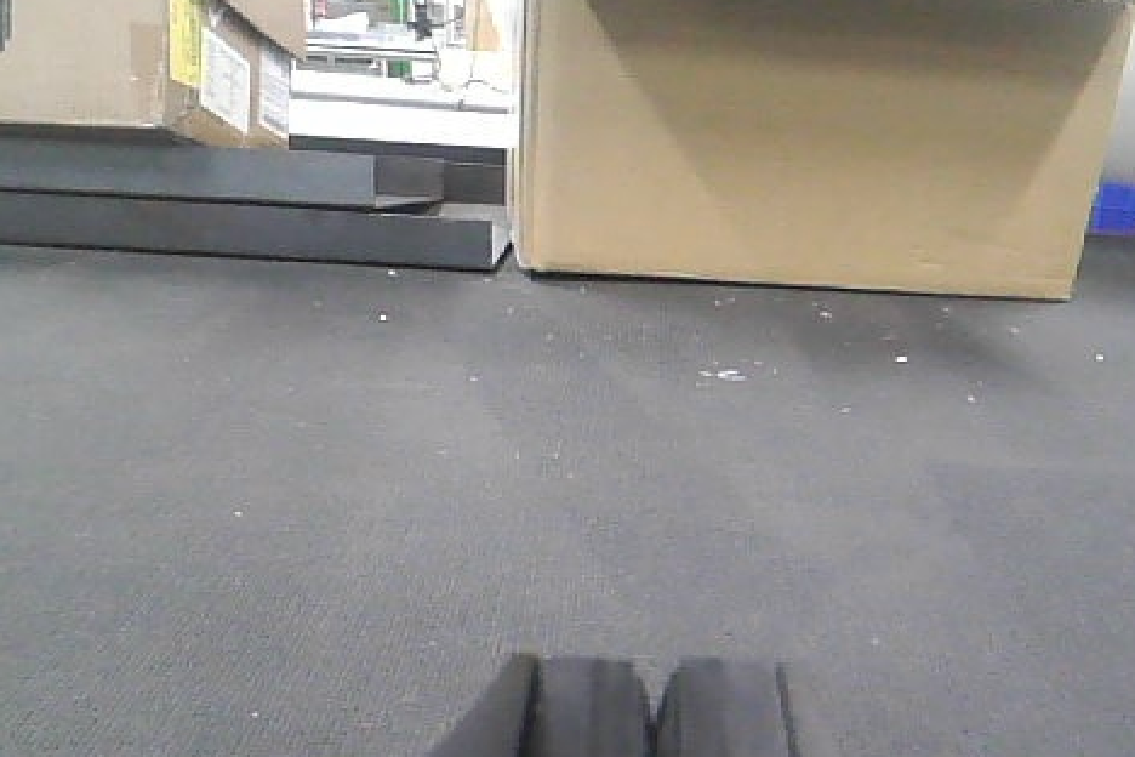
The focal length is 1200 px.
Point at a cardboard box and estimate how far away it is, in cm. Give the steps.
Location: (859, 122)
Endpoints: (522, 101), (1108, 133)
Apparent span = sqrt((1108 - 522)^2 + (133 - 101)^2) = 587 px
Actual span: about 44.9 cm
Distance = focal length * actual span / apparent span = 1200 * 44.9 / 587 = 91.8 cm
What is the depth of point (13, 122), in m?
0.863
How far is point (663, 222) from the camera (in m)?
0.908
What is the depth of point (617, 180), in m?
0.893
